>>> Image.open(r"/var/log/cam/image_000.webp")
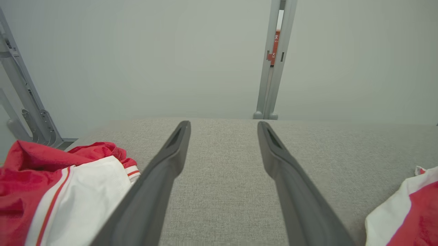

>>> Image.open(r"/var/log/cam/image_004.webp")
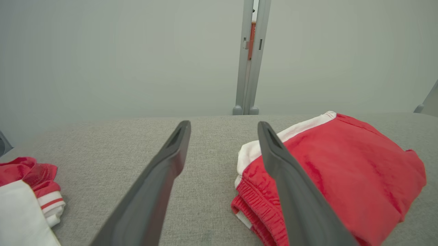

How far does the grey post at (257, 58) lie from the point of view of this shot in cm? The camera is 60.1 cm from the grey post at (257, 58).
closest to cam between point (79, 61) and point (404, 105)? Point (79, 61) is nearer.
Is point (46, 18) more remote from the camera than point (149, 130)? Yes
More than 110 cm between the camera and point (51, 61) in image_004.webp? No
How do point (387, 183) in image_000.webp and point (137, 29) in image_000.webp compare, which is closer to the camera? Looks like point (387, 183) in image_000.webp.
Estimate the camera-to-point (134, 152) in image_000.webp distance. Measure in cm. The depth is 31.6 cm.
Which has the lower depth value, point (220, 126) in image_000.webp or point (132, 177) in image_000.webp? Point (132, 177) in image_000.webp is nearer.
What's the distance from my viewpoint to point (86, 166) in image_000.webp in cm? 22.4 cm from the camera.
